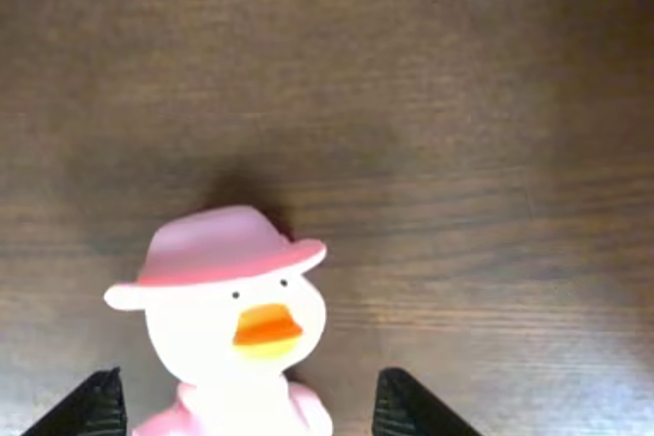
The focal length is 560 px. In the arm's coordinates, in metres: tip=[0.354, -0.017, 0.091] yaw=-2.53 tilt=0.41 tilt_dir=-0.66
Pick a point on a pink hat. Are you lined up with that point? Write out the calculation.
Pink hat: pixel (214, 247)
Where the gripper would land: (276, 315)
Error right in the image ≈ -0.019 m
Error up in the image ≈ 0.017 m
Image right, in the arm's axes = (cos(yaw), sin(yaw)) = (cos(-2.53), sin(-2.53)) = (-0.819, -0.574)
Image up, in the arm's axes = (-sin(yaw), cos(yaw)) = (0.574, -0.819)
Move = error right * image right + error up * image up = -0.019 * (-0.819, -0.574) + 0.017 * (0.574, -0.819) = (0.025, -0.003) m
Goal = tip + move = (0.354, -0.017) + (0.025, -0.003) = (0.379, -0.020) m
Distance to move = sqrt(0.025^2 + (-0.003)^2) = 0.025 m
Lined up (within 0.02 m)? 0.025 >= 0.02, so no
